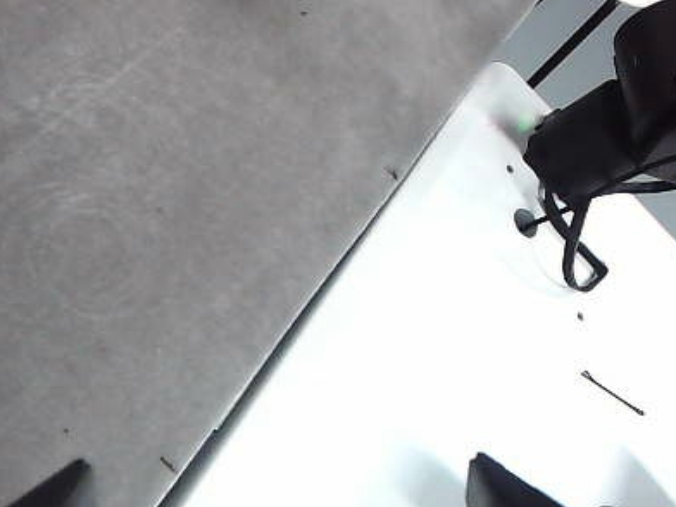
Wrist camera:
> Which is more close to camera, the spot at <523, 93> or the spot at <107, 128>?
spot at <107, 128>
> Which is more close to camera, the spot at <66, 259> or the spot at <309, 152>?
spot at <66, 259>
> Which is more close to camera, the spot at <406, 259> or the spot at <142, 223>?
spot at <142, 223>
